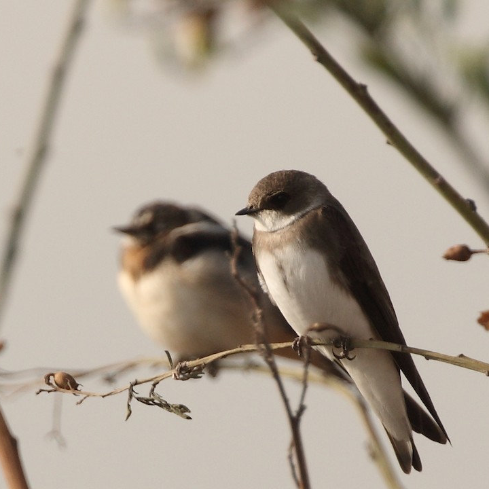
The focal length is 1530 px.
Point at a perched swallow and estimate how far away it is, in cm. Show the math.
Pixel: (336, 297)
Edges: (268, 175), (420, 468)
Size in pixels = √((420 − 268)² + (468 − 175)²) = 330 px
True size ≈ 11.4 cm
Distance = focal length × true size / size in pixels = 1530 × 11.4 / 330 = 52.9 cm
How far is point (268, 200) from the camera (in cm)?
55.0
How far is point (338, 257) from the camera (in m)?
0.525
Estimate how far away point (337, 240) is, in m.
0.529
